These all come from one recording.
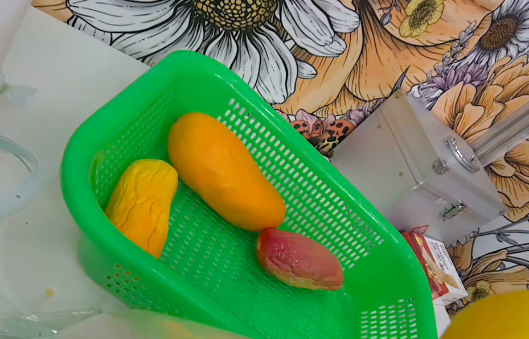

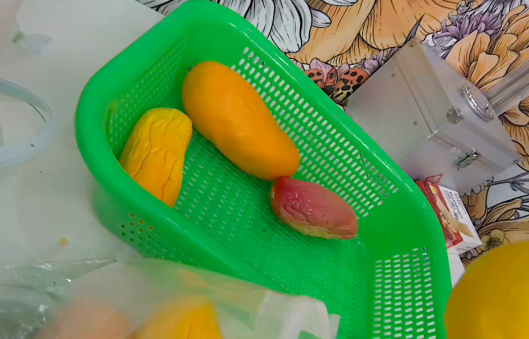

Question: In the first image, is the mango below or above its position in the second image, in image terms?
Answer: below

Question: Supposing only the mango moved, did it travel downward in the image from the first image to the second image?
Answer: no

